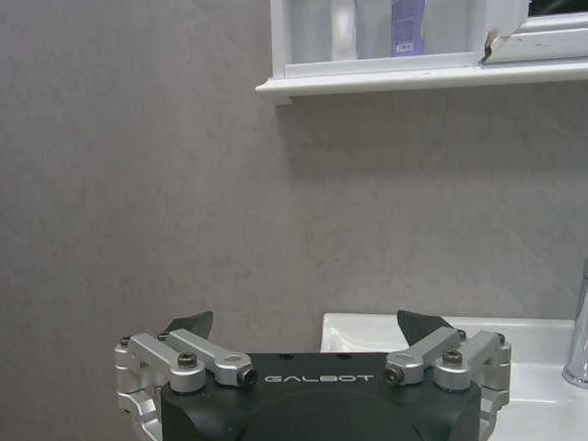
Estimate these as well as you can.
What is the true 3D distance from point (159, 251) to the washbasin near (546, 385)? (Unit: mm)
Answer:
675 millimetres
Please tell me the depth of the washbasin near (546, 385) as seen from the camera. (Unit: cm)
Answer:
58 centimetres
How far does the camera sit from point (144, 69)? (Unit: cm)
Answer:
69 centimetres
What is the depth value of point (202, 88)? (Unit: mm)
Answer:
675 millimetres
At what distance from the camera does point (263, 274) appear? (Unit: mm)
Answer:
714 millimetres
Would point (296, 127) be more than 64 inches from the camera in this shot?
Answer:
nope
